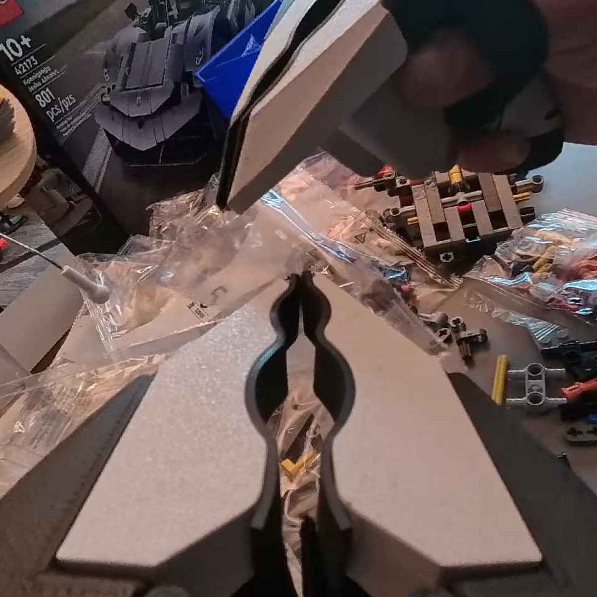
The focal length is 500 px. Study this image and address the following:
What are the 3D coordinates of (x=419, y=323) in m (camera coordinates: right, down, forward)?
(0.067, 0.015, 0.277)

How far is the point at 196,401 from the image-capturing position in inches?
3.45

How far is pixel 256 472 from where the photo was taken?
0.074m

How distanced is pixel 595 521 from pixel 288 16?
0.170 meters

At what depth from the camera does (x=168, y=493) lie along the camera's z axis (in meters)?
0.071

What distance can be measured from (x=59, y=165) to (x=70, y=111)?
4.8 centimetres

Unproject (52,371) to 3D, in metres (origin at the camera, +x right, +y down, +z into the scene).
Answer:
(-0.172, 0.053, 0.351)

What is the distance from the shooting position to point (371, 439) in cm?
8.0

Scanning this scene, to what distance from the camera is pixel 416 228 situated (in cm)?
33.0

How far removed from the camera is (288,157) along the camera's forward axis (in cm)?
14.3

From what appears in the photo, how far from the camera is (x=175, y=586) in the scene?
0.061 m

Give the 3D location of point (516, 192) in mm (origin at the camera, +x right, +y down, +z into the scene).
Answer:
(131, -62, 306)

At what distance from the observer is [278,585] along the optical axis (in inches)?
7.51

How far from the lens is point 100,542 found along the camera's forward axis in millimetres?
64
